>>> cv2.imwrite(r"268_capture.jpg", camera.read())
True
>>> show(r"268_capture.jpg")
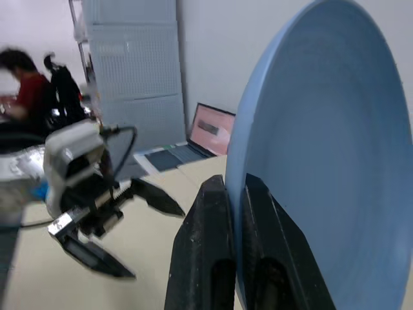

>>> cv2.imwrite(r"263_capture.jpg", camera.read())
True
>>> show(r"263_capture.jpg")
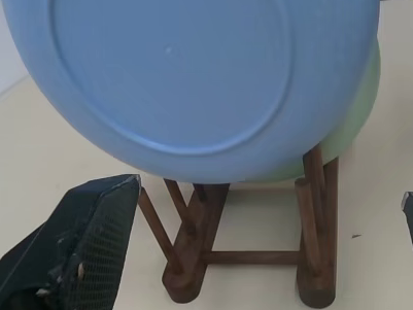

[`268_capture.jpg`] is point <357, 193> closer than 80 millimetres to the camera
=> no
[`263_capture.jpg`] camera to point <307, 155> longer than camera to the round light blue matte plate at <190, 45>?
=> yes
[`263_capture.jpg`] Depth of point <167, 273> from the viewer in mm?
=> approximately 282 millimetres
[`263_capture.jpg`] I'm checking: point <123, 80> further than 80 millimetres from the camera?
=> yes
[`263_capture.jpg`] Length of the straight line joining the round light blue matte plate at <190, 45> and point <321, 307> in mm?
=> approximately 182 millimetres
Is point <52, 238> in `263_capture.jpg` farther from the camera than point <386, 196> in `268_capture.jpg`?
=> no
